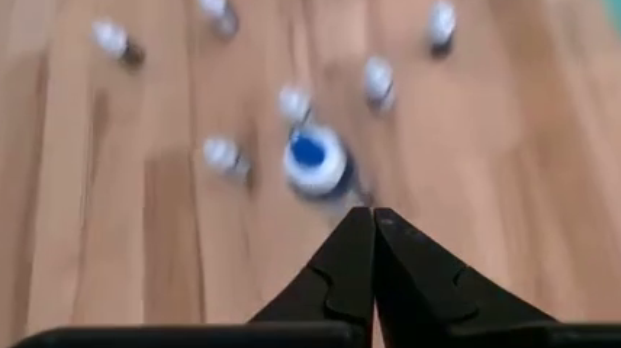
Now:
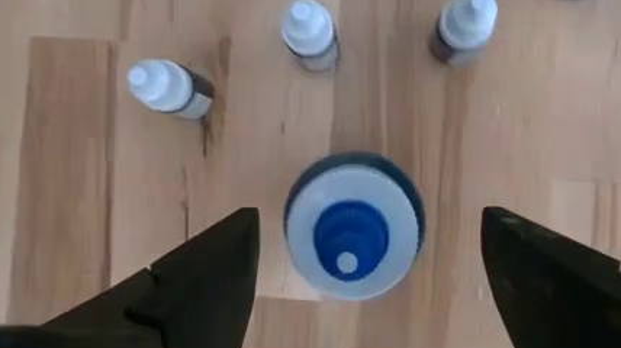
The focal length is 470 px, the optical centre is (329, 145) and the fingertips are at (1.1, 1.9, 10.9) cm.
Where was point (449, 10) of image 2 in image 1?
[370, 82]
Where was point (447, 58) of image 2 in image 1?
[378, 109]
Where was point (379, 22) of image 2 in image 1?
[337, 101]
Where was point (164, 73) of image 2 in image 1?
[223, 144]
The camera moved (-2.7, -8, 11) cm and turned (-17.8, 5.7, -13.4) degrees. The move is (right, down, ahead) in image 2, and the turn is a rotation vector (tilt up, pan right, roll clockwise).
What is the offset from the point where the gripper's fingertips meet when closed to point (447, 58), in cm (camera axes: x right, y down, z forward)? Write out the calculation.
Match in image 1: (378, 109)
Lens distortion: small
Without the rotation = (378, 109) rotated by (17.8, -5.7, 13.4) degrees = (358, -36)
Disparity in y = -36 - 58 = -94 px
Pixels from centre = -36 - 145 = -181 px
Depth = (focal length · move down - pixels from centre · move ahead) / disparity = (470 · (-8) - (-181) · 11) / (-94) = (-3760 - (-1991)) / (-94) = -1769 / (-94) = 18.8 cm
Right of the camera = (x - centre x) · depth / focal length = (447 - 329) · 18.8 / 470 = 4.7 cm
Down from the camera = (y - centre y) · depth / focal length = (58 - 145) · 18.8 / 470 = -3.5 cm
From the fingertips = (right, down, depth) - fingertips = (4.7, -3.5, 18.8) - (1.1, 1.9, 10.9) = (3.6, -5.4, 7.9) cm
Is that point where the fingertips would close? no
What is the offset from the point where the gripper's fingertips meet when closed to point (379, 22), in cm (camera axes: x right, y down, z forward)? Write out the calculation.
Match in image 1: (337, 101)
Lens distortion: small
Without the rotation = (337, 101) rotated by (17.8, -5.7, 13.4) degrees = (318, -57)
Disparity in y = -57 - 22 = -79 px
Pixels from centre = -57 - 145 = -202 px
Depth = (focal length · move down - pixels from centre · move ahead) / disparity = (470 · (-8) - (-202) · 11) / (-79) = (-3760 - (-2222)) / (-79) = -1538 / (-79) = 19.5 cm
Right of the camera = (x - centre x) · depth / focal length = (379 - 329) · 19.5 / 470 = 2.1 cm
Down from the camera = (y - centre y) · depth / focal length = (22 - 145) · 19.5 / 470 = -5.1 cm
From the fingertips = (right, down, depth) - fingertips = (2.1, -5.1, 19.5) - (1.1, 1.9, 10.9) = (1.0, -7.0, 8.6) cm
Is that point where the fingertips would close? no
